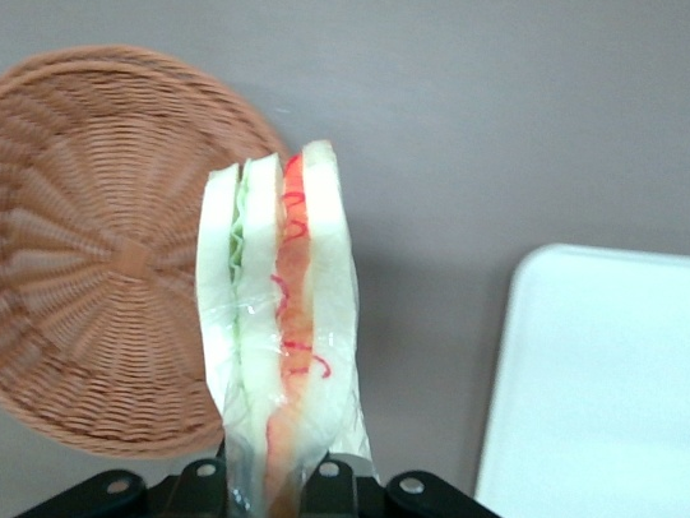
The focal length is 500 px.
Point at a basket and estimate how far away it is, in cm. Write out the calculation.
Pixel: (61, 254)
Edges: (42, 431), (134, 48)
Apparent size = sqrt((134 - 42)**2 + (431 - 48)**2) = 394 px
Physical size ~ 28.6 cm
Distance from the camera = focal length * physical size / apparent size = 500 * 28.6 / 394 = 36.3 cm
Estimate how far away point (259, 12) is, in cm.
35.8
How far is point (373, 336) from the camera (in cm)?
39.9
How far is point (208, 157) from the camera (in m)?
0.37
